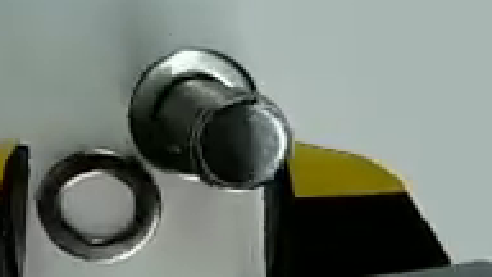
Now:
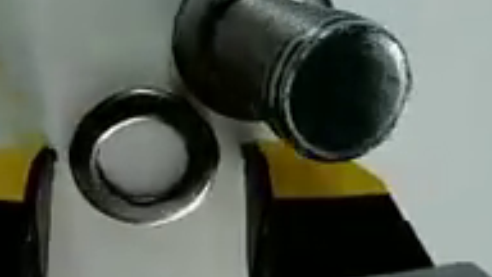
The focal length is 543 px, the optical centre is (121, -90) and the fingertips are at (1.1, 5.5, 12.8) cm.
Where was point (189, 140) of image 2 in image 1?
[137, 194]
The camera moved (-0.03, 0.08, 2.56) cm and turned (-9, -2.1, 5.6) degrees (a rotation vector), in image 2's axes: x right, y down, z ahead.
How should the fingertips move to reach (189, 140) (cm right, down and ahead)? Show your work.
Match in image 1: (137, 194)
Lens distortion: too large to triangulate
Depth by eye: about 11.2 cm
Right of the camera: about 1.5 cm
Down from the camera: about 5.1 cm
Offset = (right, down, depth) - fingertips = (1.5, 5.1, 11.2) - (1.1, 5.5, 12.8) = (0.4, -0.4, -1.6) cm
Would the fingertips close on that exact spot? yes
